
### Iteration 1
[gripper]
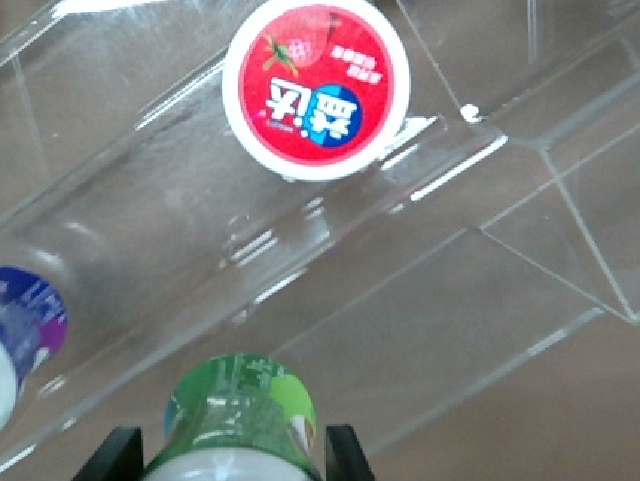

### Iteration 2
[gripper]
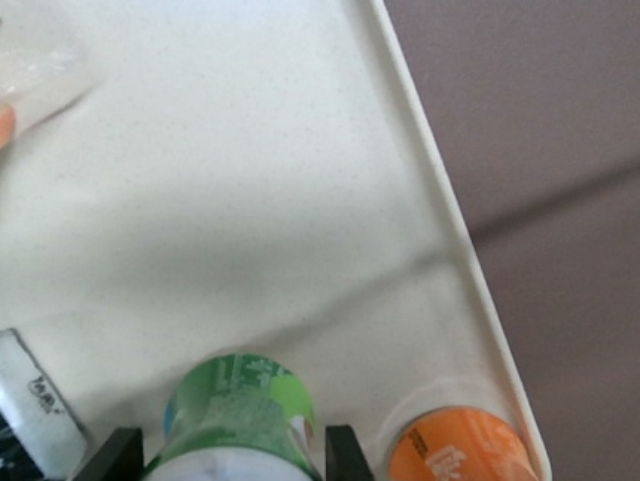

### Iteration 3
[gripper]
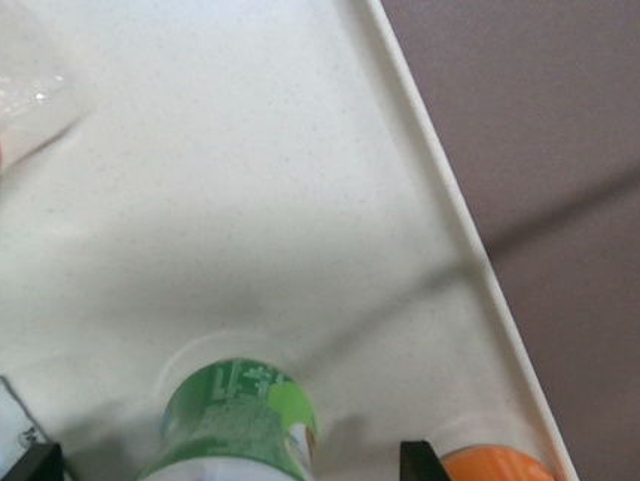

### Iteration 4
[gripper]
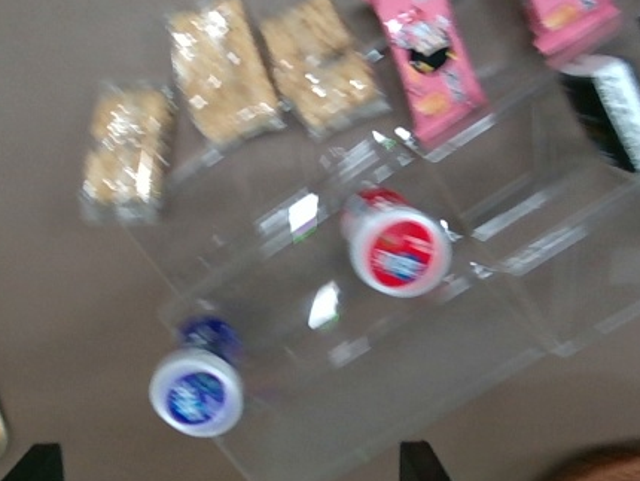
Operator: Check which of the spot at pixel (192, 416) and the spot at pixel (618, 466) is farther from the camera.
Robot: spot at pixel (618, 466)
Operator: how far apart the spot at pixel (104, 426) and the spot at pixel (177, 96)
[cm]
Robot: 33.9
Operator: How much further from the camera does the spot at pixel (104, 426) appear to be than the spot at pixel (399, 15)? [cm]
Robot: 14.5
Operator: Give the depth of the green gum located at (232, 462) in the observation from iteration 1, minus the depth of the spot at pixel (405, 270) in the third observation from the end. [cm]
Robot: -8.1
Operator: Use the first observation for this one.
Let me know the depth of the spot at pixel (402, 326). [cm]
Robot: 36.5
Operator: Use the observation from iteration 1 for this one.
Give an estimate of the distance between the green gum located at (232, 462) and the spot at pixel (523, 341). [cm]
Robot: 29.3
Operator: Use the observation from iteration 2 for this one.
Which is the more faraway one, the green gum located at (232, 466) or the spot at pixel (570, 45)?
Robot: spot at pixel (570, 45)
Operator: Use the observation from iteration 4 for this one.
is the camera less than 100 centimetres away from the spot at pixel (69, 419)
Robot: yes
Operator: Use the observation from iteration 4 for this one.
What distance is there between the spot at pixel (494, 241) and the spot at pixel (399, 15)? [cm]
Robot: 22.7
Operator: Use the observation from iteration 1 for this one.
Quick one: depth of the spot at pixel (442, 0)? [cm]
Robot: 32.6
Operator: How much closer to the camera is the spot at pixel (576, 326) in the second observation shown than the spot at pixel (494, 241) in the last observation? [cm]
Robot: 32.7
